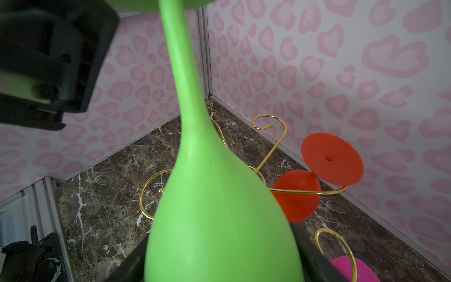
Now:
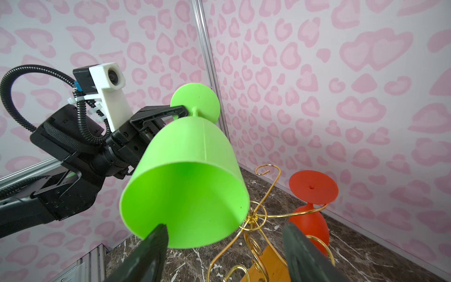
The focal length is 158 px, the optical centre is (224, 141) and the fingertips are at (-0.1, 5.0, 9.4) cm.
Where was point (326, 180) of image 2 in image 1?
[347, 151]
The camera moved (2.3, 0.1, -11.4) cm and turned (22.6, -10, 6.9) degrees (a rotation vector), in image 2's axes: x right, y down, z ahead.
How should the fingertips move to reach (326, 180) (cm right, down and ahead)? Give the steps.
Match in image 1: (347, 151)
Lens distortion: small
Corrected for the turn = (347, 151) rotated by (-22.6, 10, -6.9) degrees = (421, 205)
Shift in x = 421 − 326 = 95 px
Pixels from centre = 421 − 224 = 197 px
Depth = (focal length × move right − pixels from centre × move ahead) ÷ shift = (158 × 2.3 − 197 × (-11.4)) ÷ 95 = (363.4 − (-2245.8)) ÷ 95 = 2609.2 ÷ 95 = 27.5 cm
Right of the camera ≈ 17.9 cm
Down from the camera ≈ 6.3 cm
From the fingertips = (right, down, depth) − fingertips = (17.9, 6.3, 27.5) − (-0.1, 5.0, 9.4) = (18.0, 1.3, 18.1) cm
Between the fingers? no
